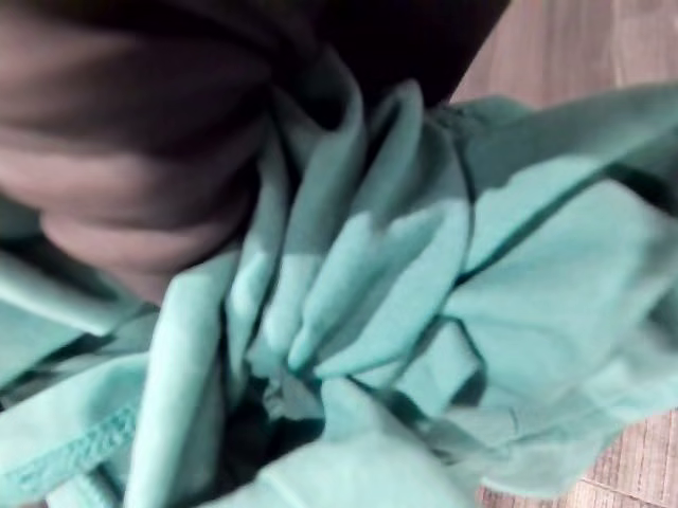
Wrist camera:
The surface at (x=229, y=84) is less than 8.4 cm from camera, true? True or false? true
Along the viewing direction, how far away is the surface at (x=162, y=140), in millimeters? ~62 mm
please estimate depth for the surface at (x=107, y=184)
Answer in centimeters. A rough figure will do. ~6 cm
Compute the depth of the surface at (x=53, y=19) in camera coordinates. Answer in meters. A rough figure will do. ~0.04 m
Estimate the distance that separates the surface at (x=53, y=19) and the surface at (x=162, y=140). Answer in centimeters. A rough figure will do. ~2 cm
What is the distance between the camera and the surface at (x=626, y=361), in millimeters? ~77 mm
